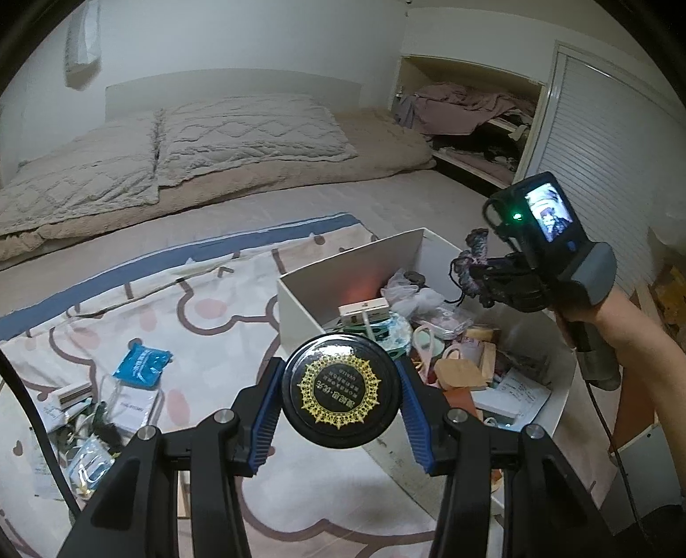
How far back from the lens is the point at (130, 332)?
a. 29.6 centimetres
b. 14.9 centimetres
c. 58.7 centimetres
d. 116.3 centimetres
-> a.
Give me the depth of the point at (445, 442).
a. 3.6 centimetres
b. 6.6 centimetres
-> b.
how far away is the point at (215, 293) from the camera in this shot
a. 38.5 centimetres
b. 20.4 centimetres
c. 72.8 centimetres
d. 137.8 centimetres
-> a.
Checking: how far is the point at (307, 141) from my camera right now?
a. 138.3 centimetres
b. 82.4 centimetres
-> b.
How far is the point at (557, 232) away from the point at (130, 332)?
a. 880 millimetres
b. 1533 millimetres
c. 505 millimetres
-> c.
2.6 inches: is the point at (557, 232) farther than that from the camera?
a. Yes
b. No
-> a.
